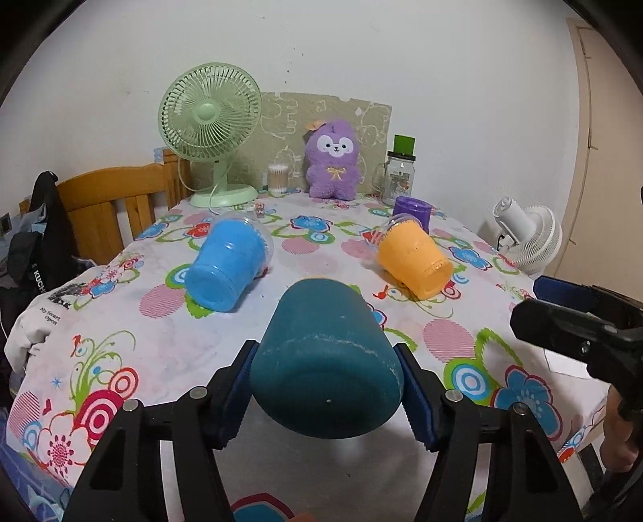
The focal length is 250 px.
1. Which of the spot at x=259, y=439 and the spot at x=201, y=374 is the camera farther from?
the spot at x=201, y=374
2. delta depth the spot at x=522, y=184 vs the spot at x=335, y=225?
roughly 12 in
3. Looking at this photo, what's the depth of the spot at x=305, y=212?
roughly 19 in
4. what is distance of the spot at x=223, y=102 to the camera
roughly 14 in
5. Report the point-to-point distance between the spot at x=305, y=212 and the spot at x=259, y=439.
roughly 17 in
